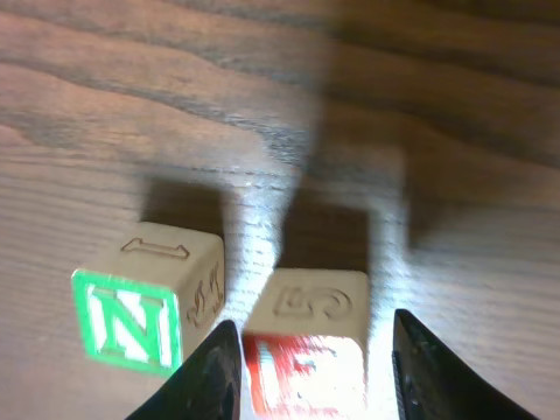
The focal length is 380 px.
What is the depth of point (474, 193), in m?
0.100
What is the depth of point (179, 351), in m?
0.099
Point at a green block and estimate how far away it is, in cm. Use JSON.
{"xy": [128, 313], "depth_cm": 9.7}
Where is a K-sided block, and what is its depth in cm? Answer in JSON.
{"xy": [149, 285], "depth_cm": 9.4}
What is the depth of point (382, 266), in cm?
11.3
